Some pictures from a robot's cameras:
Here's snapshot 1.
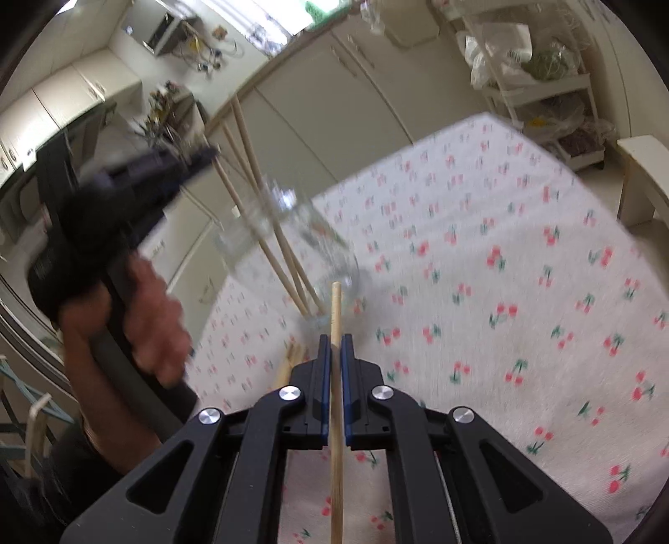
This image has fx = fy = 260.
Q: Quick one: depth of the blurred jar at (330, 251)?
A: 192mm
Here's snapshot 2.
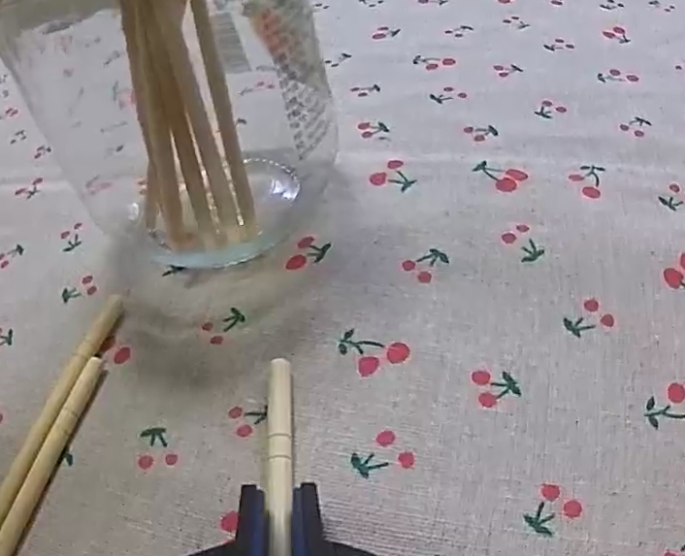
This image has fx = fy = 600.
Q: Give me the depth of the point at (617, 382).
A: 134mm
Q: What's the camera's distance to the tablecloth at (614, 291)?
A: 152mm
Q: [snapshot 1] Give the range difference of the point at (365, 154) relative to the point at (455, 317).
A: 797mm
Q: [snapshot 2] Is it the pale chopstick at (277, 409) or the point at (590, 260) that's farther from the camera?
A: The point at (590, 260)
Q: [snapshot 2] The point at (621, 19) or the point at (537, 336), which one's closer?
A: The point at (537, 336)
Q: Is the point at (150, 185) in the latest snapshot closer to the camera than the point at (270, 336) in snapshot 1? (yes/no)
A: Yes
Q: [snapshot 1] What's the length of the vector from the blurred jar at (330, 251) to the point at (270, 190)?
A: 64mm
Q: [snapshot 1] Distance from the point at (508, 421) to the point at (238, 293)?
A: 376mm
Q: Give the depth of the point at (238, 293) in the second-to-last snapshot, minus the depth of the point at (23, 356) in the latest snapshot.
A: 207mm
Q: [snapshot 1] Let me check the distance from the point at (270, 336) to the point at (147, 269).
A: 157mm
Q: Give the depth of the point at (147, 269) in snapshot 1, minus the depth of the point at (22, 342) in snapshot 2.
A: -48mm
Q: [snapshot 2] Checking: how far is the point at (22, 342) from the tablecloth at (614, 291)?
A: 182mm
